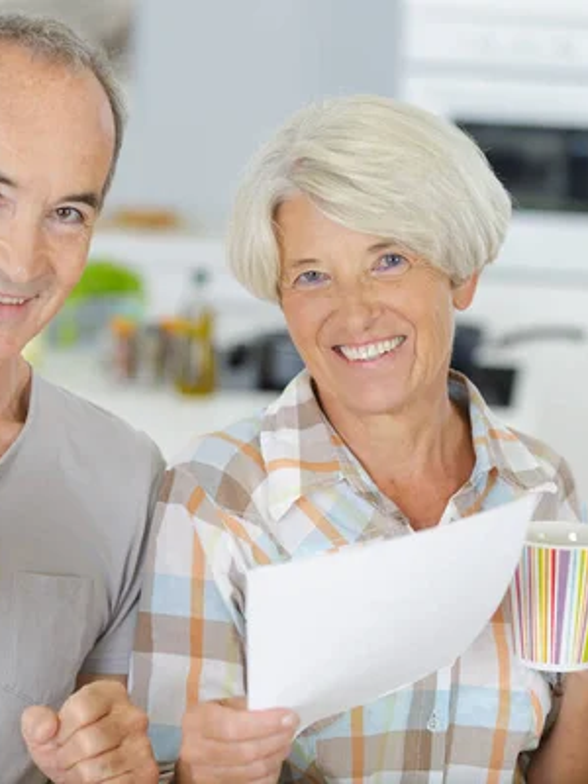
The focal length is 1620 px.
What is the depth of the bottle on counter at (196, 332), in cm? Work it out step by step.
Edges: (196, 268), (200, 397)
Actual span ≈ 26.2 cm
Apparent span = sqrt((200 - 196)^2 + (397 - 268)^2) = 129 px
Distance from the camera = focal length * actual span / apparent span = 1620 * 26.2 / 129 = 329.0 cm
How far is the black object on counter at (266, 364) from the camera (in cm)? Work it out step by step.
Edges: (220, 366), (303, 365)
Actual span ≈ 17.3 cm
Apparent span = sqrt((303 - 220)^2 + (366 - 365)^2) = 83 px
Distance from the camera = focal length * actual span / apparent span = 1620 * 17.3 / 83 = 337.7 cm
